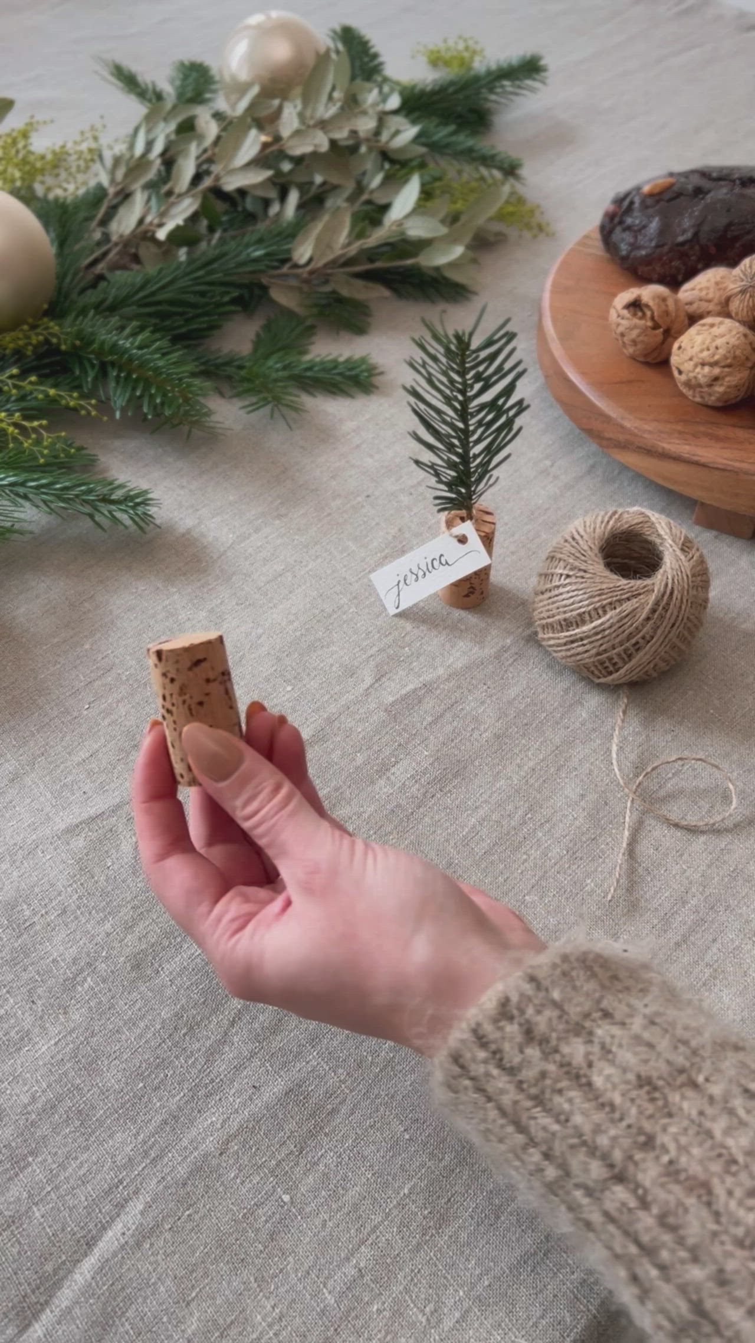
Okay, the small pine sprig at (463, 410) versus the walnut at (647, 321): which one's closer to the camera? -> Of the walnut at (647, 321) and the small pine sprig at (463, 410), the one nearer the lens is the small pine sprig.
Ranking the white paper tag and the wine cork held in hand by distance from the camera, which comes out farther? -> For the white paper tag versus the wine cork held in hand, the deeper object is the white paper tag.
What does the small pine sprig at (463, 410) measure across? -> In reality, the small pine sprig at (463, 410) is 4.3 centimeters wide.
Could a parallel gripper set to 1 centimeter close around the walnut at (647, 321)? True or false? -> false
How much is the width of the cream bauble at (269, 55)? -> Edge to edge, the cream bauble at (269, 55) spans 5.8 centimeters.
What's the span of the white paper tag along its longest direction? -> The longest measurement of the white paper tag is around 4.6 centimeters.
